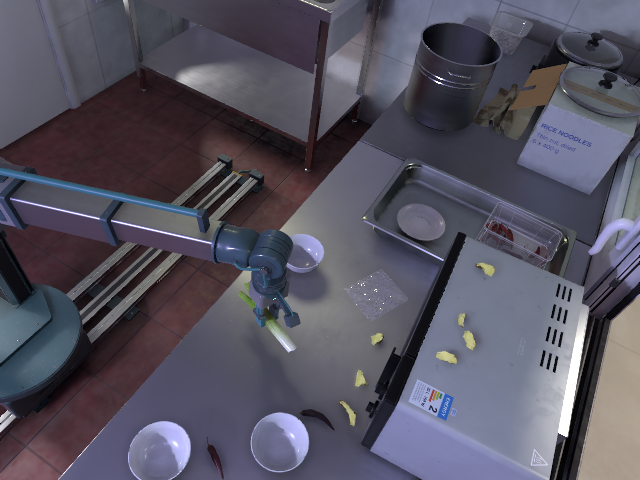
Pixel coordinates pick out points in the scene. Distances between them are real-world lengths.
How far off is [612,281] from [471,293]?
0.41 meters

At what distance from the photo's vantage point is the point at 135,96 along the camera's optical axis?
2971 millimetres

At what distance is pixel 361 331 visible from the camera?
4.010 ft

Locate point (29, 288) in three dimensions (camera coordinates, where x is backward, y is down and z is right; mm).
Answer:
(-1771, 169, -1013)

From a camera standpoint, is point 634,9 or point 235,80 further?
point 235,80

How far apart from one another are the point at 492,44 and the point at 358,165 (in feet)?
2.06

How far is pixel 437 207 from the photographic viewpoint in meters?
1.52

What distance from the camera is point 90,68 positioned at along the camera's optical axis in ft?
9.24

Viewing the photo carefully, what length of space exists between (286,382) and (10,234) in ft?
5.76

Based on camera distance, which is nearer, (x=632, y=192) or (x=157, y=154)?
(x=632, y=192)

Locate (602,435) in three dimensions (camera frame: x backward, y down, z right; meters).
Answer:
(-1.971, 0.759, 1.097)

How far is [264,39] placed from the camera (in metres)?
2.28

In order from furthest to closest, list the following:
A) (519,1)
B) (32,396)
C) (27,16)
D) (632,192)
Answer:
(27,16) → (519,1) → (32,396) → (632,192)

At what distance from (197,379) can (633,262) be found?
3.254 ft

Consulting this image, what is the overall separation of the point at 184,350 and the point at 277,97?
194.6 cm

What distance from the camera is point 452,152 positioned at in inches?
66.89

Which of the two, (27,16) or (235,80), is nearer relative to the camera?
(27,16)

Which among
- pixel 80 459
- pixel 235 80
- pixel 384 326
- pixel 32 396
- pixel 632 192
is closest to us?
pixel 80 459

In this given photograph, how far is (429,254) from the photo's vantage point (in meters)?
1.35

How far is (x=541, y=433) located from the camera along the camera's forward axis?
85.0cm

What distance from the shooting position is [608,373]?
84.65 inches

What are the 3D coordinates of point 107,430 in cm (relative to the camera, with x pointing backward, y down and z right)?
(-101.2, 38.0, -42.3)

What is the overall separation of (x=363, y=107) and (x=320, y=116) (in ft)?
1.31
